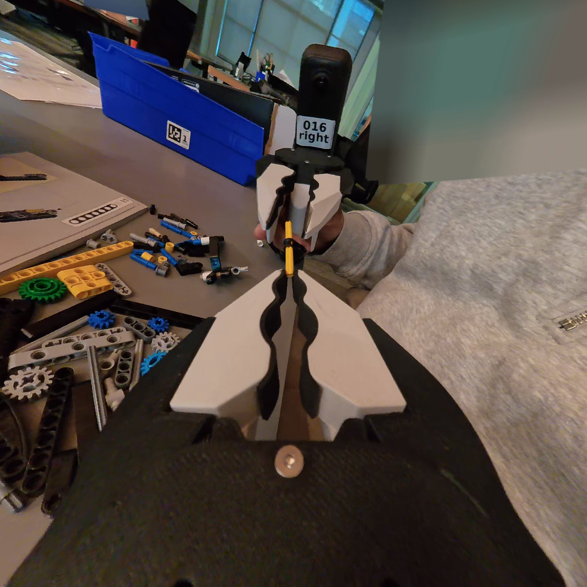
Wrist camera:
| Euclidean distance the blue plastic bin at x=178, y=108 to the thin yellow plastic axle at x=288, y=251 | 41.2 cm |
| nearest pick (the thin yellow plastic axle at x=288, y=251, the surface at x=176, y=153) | the thin yellow plastic axle at x=288, y=251 |
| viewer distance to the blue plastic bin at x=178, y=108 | 39.8 cm |
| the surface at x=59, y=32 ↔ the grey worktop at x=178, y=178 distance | 527.8 cm |
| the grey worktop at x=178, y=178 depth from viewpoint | 37.3 cm |
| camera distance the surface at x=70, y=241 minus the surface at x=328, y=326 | 10.2 cm |
